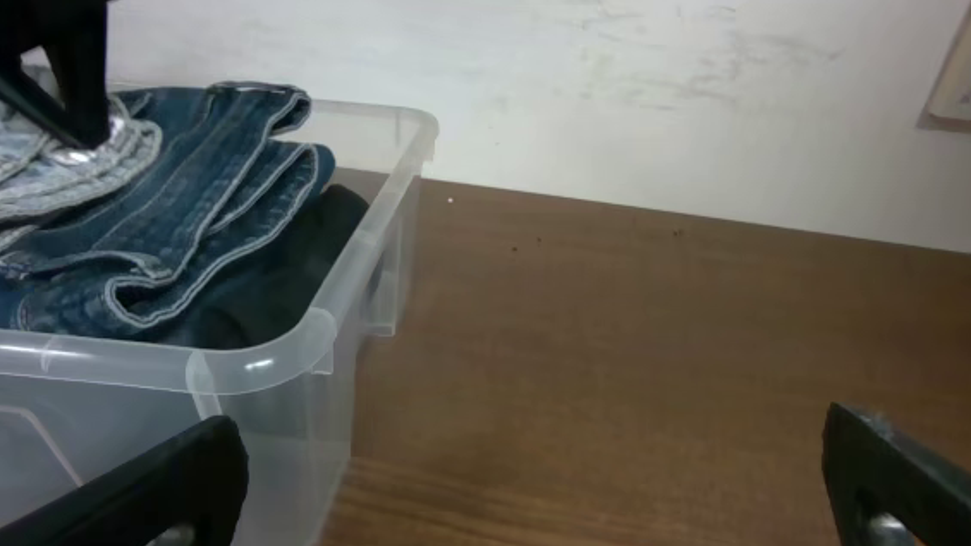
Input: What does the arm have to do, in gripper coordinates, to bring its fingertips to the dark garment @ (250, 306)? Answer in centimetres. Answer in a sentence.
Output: Measured from the fingertips in the gripper's own frame, the dark garment @ (250, 306) lies 11.8 cm left, 5.9 cm down and 14.2 cm forward.
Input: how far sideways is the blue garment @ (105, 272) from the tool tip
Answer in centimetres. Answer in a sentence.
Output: Measured left/right from the fingertips, the blue garment @ (105, 272) sits 16.0 cm left.
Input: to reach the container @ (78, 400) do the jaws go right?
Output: no
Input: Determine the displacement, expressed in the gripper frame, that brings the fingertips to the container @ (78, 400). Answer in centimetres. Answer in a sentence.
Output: The TCP reaches the container @ (78, 400) after a tool-frame translation of 14.3 cm left, 5.3 cm down and 7.1 cm forward.
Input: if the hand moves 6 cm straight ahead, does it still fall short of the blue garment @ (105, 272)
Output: yes
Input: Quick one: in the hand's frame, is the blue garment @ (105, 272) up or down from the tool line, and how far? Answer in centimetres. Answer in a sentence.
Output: The gripper's vertical error to the blue garment @ (105, 272), expressed in its own frame, is 3.0 cm down.
